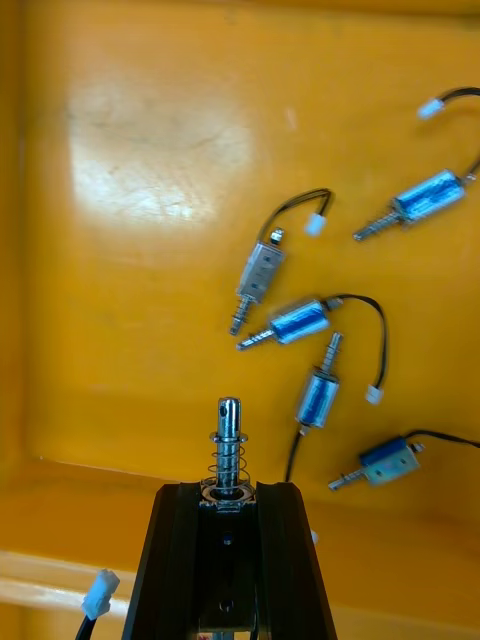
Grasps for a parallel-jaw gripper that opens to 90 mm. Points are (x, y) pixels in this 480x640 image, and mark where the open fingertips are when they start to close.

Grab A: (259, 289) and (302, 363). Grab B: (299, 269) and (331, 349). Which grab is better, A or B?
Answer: B

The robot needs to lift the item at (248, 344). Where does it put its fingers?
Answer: [[281, 295], [304, 345]]

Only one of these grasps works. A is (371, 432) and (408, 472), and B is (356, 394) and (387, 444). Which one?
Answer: A

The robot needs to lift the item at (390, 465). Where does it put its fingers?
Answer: [[377, 427], [406, 475]]

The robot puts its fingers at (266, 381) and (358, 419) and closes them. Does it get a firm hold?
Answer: Yes

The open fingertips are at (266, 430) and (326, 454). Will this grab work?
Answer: No

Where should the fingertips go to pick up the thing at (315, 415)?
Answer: [[287, 373], [350, 394]]

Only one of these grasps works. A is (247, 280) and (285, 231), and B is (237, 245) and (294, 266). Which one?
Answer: B

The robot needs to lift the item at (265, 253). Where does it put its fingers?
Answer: [[218, 285], [302, 273]]

